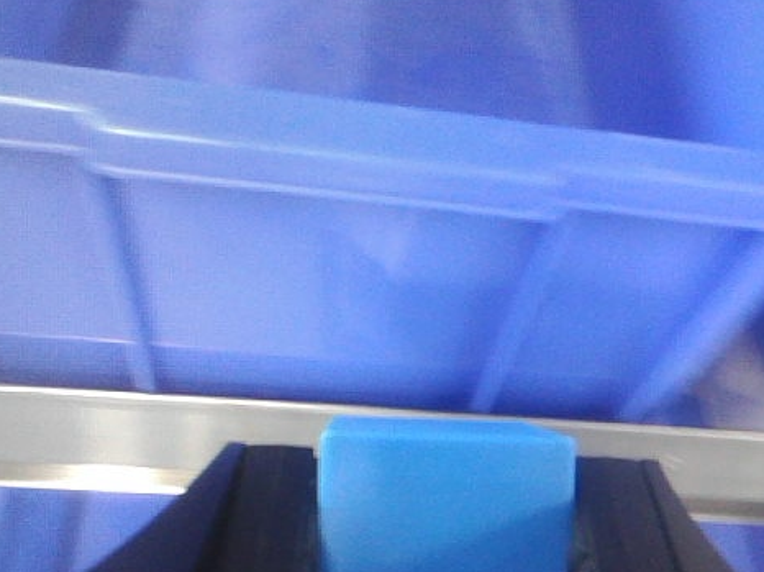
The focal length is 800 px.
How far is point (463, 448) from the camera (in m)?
0.103
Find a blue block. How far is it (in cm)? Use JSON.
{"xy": [446, 515], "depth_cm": 10.4}
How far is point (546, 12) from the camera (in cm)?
53.9
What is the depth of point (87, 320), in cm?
29.7
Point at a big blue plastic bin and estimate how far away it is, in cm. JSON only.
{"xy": [509, 195], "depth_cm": 23.4}
